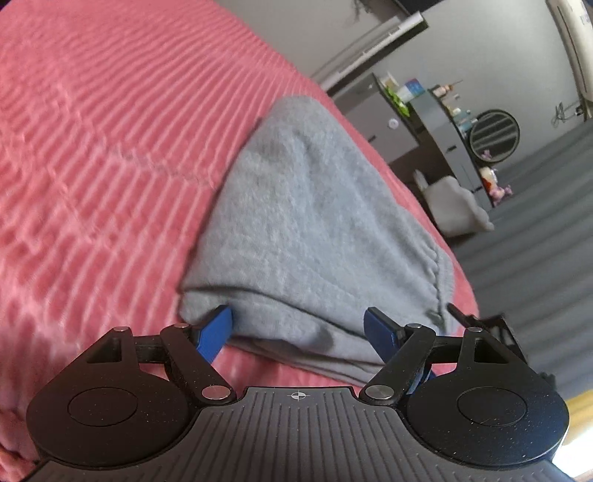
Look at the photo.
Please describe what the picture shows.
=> The picture shows a black gripper with blue fingertips positioned at a folded piece of clothing on a ribbed bedspread, with a dressing table, a chair and a curtain in the background.
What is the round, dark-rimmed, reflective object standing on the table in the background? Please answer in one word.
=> Mirror
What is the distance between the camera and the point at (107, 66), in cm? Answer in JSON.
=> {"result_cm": 15.9}
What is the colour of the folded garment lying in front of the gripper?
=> The folded garment is grey.
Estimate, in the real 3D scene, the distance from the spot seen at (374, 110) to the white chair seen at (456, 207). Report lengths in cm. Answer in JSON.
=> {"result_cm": 69.1}
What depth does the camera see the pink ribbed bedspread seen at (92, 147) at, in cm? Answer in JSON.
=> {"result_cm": 13.7}
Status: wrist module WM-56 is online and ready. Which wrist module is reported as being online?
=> The wrist module reported as being online is WM-56.
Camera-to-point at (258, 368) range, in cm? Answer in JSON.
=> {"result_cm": 17.2}
